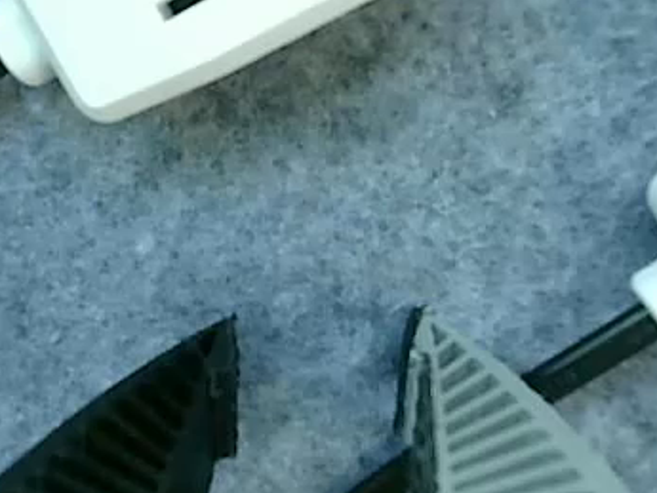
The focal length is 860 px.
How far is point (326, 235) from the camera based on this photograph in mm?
145

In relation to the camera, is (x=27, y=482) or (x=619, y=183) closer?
(x=27, y=482)

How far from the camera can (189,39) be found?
0.114 m

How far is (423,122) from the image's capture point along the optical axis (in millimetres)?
139

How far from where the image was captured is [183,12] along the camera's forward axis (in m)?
0.115

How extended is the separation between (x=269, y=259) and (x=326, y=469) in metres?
0.040

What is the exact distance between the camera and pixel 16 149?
0.145m

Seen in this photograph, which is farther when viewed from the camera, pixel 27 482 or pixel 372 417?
pixel 372 417

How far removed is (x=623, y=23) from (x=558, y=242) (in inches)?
1.39

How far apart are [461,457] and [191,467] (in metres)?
0.036

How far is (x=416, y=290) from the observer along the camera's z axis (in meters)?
0.147

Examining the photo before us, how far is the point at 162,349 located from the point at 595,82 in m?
0.085

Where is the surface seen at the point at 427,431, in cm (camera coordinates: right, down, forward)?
(1.2, 2.3, 10.7)

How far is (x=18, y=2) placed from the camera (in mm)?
119

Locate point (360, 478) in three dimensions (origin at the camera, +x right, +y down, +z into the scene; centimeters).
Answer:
(0.6, 4.2, 15.7)

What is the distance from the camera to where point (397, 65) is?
13.7cm

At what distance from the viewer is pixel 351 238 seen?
14.5cm

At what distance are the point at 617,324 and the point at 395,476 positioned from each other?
0.046 meters

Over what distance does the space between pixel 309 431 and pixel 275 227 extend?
0.038 metres

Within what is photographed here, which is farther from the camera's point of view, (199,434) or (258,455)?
(258,455)

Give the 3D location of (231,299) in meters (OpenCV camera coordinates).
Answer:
(-0.017, 0.009, 0.150)
